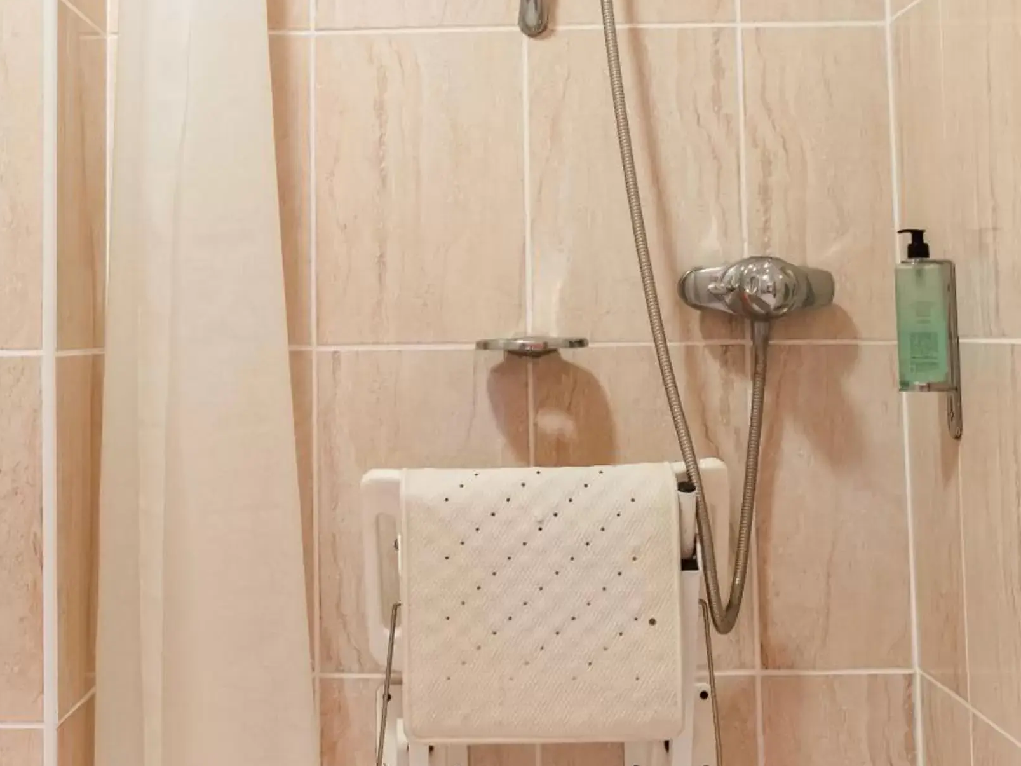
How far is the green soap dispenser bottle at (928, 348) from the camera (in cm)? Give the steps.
Opposite edges: (902, 230), (959, 440)
True size ≈ 23.1 cm
Apparent size = √((959 − 902)² + (440 − 230)²) = 218 px
Focal length ≈ 1250 px
Depth = focal length × true size ÷ apparent size = 1250 × 23.1 ÷ 218 = 132.5 cm
